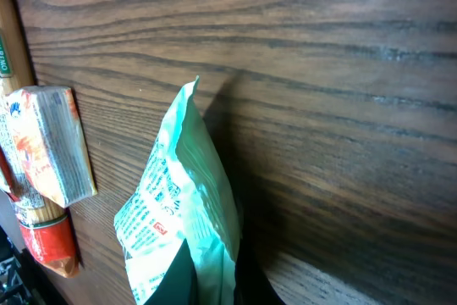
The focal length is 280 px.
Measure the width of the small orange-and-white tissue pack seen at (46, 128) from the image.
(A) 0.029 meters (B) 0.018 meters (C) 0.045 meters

(C)

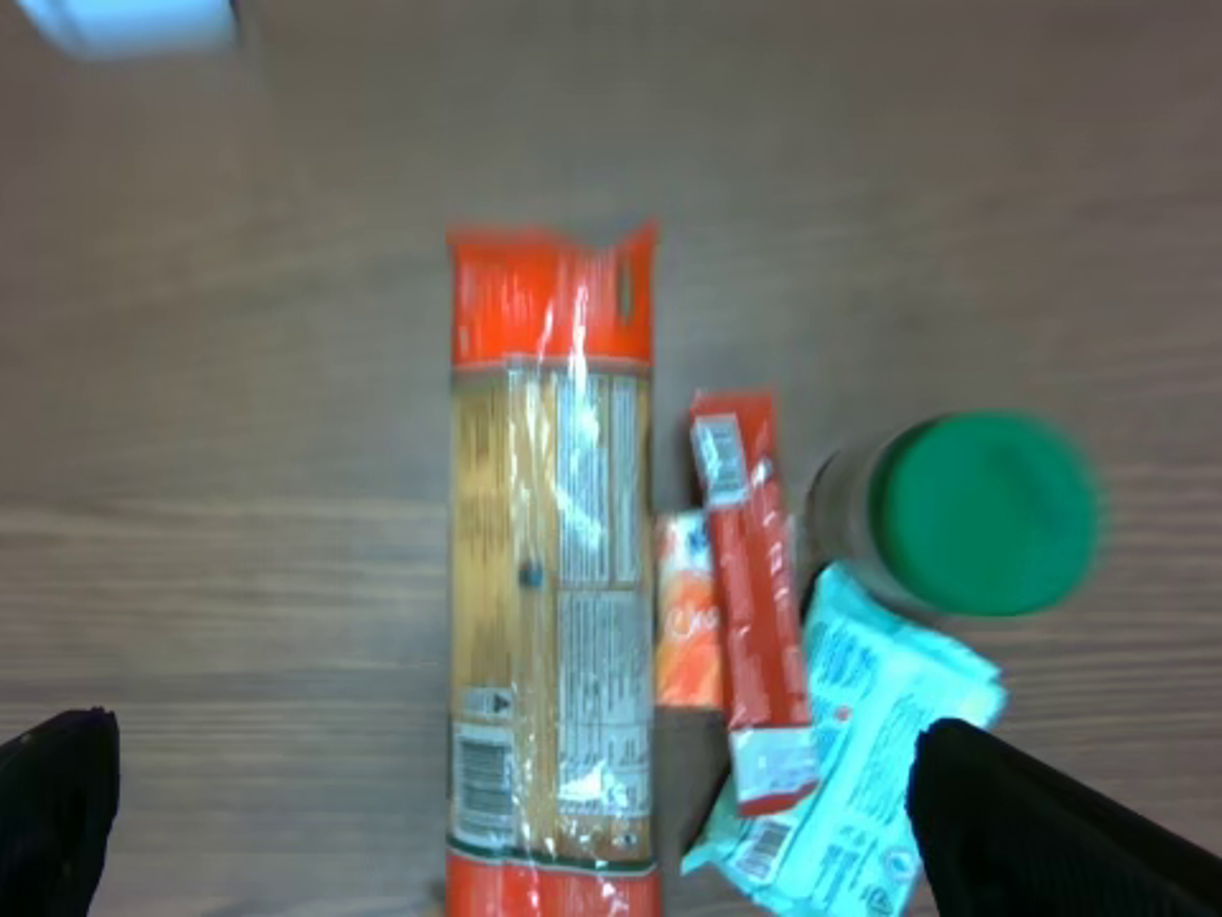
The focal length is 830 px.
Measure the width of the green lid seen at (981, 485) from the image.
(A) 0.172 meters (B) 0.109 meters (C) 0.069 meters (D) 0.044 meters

(C)

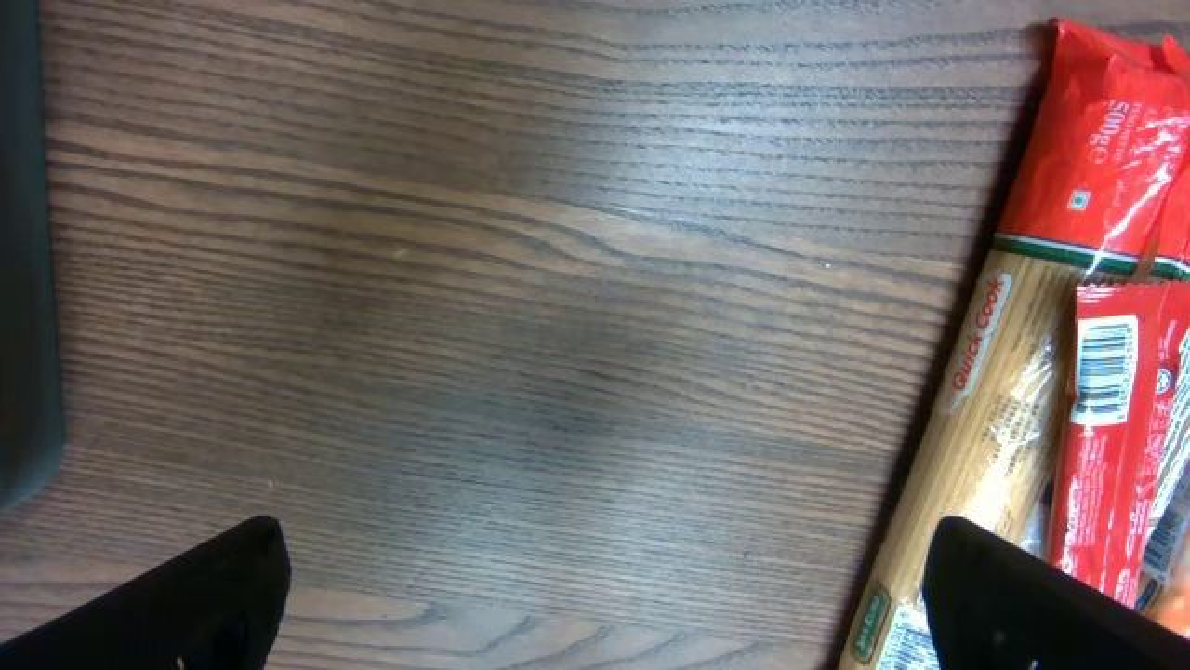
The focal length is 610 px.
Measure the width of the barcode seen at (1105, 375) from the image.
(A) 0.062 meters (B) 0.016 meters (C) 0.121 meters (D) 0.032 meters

(B)

